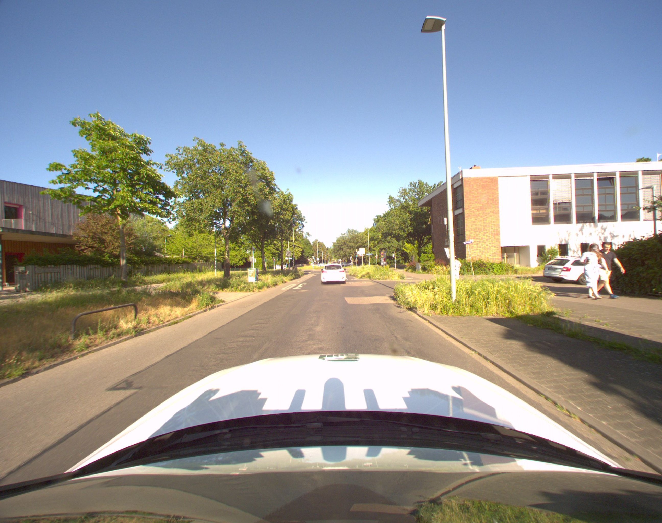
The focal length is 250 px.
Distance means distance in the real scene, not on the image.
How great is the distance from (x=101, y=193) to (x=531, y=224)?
32.4m

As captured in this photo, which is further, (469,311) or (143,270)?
(143,270)

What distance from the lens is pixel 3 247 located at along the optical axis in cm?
1736

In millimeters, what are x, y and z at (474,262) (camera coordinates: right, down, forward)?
(11641, 233, 20700)

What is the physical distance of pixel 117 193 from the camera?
26.3 feet

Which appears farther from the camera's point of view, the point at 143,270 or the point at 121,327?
the point at 143,270

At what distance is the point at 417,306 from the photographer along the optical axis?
7280mm

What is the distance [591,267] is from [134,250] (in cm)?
3102

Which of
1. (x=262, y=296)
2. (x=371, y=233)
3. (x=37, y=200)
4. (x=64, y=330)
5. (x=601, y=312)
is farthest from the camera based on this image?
(x=371, y=233)

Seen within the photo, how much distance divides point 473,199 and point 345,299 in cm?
2142

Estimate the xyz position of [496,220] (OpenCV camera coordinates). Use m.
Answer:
(16.16, -3.91, 24.82)

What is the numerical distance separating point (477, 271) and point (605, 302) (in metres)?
14.6

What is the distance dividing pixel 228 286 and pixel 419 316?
1177 centimetres

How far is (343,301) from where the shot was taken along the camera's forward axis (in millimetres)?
9452

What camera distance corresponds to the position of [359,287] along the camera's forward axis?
15.1 metres

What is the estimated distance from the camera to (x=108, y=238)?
1852 centimetres

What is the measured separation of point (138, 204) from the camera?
26.5ft

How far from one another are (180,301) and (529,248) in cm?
3018

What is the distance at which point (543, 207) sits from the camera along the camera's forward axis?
82.3 feet

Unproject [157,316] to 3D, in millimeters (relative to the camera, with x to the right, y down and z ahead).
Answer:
(-5075, 1600, 7072)

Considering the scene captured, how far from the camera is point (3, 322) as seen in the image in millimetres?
5214

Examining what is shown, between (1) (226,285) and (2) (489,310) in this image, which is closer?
(2) (489,310)

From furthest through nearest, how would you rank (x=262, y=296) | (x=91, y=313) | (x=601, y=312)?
(x=262, y=296), (x=91, y=313), (x=601, y=312)
